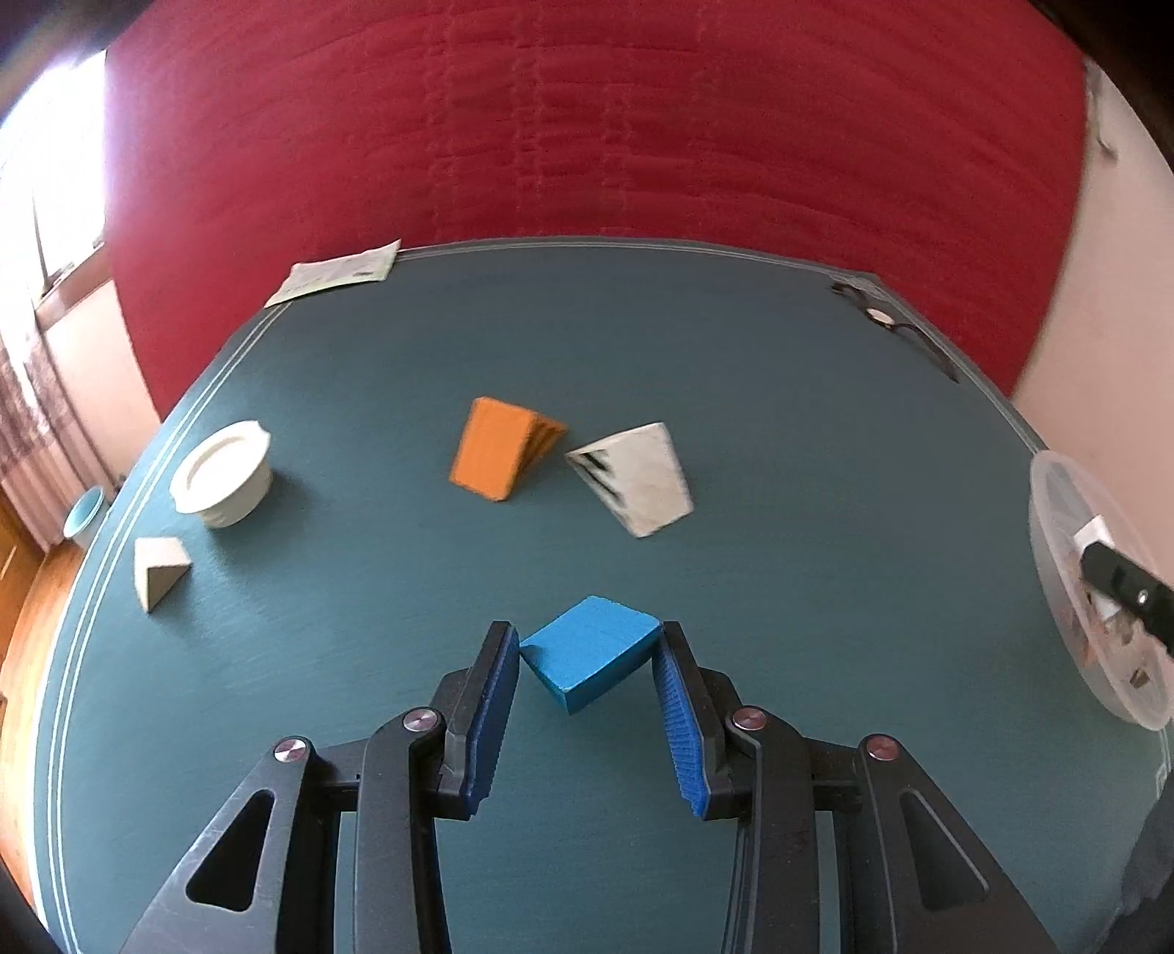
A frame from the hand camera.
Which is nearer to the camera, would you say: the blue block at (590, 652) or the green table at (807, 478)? the blue block
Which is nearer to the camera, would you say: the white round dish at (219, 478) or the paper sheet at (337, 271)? the white round dish
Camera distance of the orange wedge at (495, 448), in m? 0.19 m
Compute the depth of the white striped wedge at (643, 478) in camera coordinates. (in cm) 18 cm
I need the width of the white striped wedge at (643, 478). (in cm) 4 cm
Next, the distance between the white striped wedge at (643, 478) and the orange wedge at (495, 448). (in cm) 6 cm
